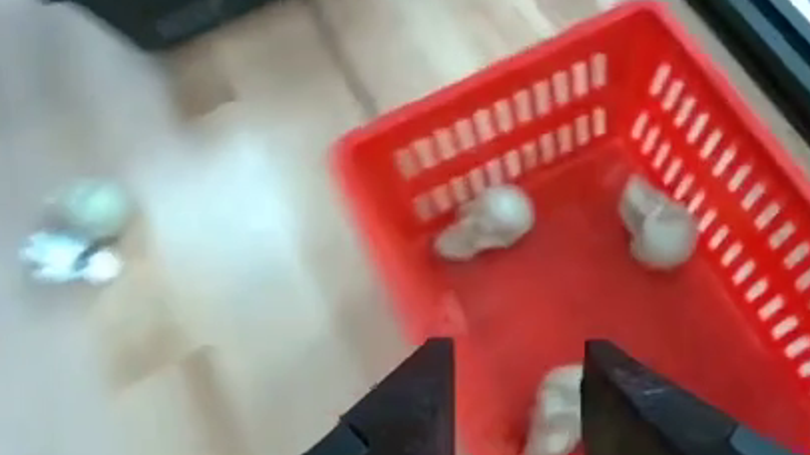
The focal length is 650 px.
Would the test x < width / 2 evaluate to true for the red basket @ (777, 326)? no
In a per-half count of items, which half's total, right or left, does the red basket @ (777, 326) add to? right
